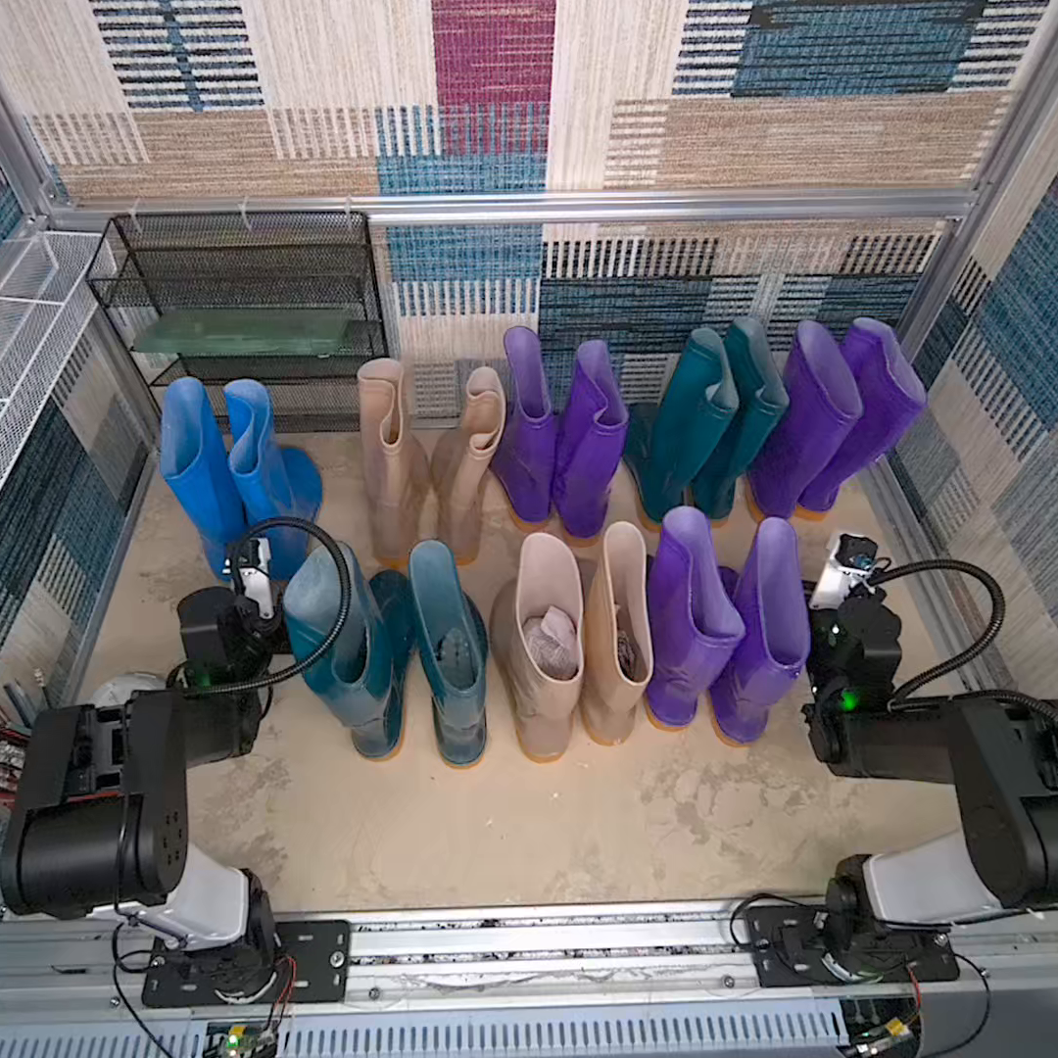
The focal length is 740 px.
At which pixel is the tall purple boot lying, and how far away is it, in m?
(890, 392), 0.899 m
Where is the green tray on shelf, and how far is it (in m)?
(180, 331), 0.997 m
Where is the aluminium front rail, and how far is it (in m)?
(644, 981), 0.739 m
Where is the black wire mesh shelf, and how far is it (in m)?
(292, 304), 1.096 m
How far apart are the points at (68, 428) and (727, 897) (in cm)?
101.1
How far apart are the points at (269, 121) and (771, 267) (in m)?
0.70
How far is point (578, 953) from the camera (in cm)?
76.7
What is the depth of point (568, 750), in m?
0.88
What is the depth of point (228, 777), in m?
0.87
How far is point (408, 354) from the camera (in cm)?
117.3
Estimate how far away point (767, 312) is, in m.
1.13
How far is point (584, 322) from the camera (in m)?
1.14
